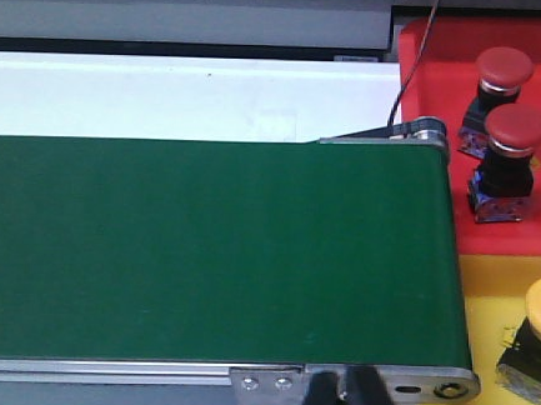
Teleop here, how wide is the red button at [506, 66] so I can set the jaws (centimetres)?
3.6 centimetres
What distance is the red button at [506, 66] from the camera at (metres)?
0.408 metres
